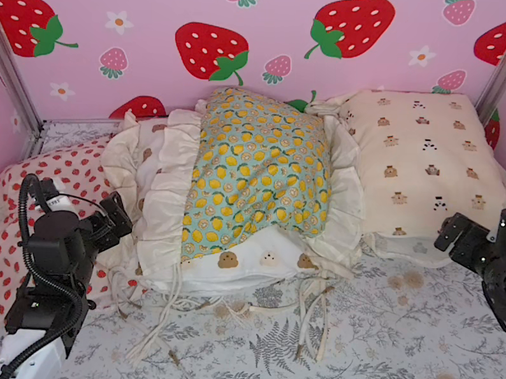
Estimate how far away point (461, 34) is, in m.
1.08
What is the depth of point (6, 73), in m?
1.11
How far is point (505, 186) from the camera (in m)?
1.11
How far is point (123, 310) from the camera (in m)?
0.91
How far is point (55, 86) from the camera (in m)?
1.18
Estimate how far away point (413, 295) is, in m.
0.94
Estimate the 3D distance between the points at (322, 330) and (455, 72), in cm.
73.7
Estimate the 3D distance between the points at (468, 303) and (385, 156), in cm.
34.2
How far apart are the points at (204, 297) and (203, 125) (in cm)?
36.8
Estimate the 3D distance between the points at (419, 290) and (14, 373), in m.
0.76
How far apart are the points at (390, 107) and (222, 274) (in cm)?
58.4
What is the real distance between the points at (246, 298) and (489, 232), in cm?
45.9
